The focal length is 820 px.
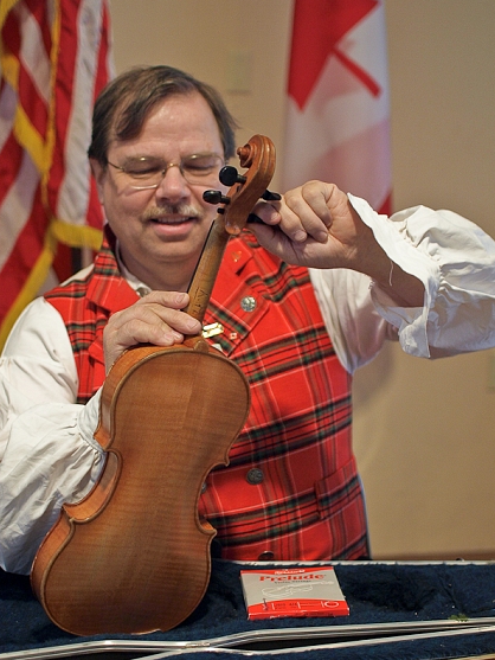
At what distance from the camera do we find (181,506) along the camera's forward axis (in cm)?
102

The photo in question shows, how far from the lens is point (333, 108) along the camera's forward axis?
207 centimetres

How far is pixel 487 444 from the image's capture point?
265cm

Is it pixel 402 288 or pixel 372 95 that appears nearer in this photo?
pixel 402 288

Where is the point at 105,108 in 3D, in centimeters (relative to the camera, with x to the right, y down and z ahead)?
(-23, -37, 137)

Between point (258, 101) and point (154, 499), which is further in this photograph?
point (258, 101)

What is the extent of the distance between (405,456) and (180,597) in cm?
170

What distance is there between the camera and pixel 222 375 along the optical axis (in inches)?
39.8

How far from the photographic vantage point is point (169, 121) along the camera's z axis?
1305 mm

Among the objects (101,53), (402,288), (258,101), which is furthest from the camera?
(258,101)

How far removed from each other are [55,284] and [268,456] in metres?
0.88

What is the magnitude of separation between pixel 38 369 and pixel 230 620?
1.54ft

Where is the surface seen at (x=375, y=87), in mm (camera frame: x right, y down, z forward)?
(321, -607, 2067)

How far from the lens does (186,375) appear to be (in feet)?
3.23

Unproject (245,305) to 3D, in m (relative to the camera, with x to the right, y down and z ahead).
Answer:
(0.00, -0.04, 1.34)

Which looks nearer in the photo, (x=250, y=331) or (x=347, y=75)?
(x=250, y=331)

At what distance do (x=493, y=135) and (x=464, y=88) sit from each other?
0.55ft

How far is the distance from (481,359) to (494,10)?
105 cm

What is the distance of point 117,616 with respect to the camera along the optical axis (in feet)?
3.30

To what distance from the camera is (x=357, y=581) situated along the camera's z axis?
111 centimetres

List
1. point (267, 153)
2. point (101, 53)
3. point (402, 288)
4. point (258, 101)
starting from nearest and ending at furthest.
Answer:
point (267, 153), point (402, 288), point (101, 53), point (258, 101)

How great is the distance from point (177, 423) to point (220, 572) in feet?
0.88

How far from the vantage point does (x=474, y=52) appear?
2.46m
